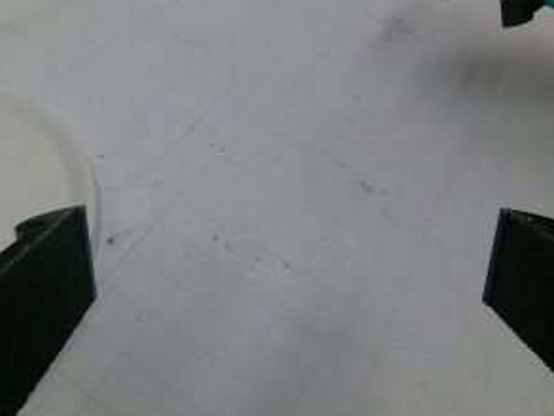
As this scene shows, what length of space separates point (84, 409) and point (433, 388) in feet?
0.486

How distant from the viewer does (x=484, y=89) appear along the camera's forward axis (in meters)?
0.329

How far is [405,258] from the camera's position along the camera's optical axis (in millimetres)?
226

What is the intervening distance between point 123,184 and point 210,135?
0.208 ft

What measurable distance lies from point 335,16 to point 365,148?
159 mm

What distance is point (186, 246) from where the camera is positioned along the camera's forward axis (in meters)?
0.207

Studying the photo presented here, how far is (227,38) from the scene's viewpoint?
31.8cm

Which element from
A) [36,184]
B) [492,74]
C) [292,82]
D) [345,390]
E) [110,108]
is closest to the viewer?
[345,390]

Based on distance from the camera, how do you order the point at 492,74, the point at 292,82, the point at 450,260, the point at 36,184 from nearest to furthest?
the point at 36,184
the point at 450,260
the point at 292,82
the point at 492,74

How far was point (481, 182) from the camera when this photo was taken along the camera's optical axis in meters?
0.268

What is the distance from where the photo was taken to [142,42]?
0.984 ft

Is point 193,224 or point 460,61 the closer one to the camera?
point 193,224

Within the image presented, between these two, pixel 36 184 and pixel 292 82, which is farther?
pixel 292 82

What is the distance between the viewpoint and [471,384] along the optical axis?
0.191 metres

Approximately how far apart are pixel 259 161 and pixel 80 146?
103 millimetres

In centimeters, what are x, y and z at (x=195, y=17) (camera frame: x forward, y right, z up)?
(32.9, -6.7, 15.6)

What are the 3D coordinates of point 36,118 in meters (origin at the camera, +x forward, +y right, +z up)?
(0.226, -0.139, 0.052)

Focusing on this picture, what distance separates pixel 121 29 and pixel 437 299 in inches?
11.30

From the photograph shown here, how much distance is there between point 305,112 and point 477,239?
132 mm

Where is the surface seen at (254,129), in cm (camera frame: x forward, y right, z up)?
(26.4, -1.5, 5.1)

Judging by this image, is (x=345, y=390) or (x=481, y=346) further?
(x=481, y=346)

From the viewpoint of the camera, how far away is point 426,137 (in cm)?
28.6

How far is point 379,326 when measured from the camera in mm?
200
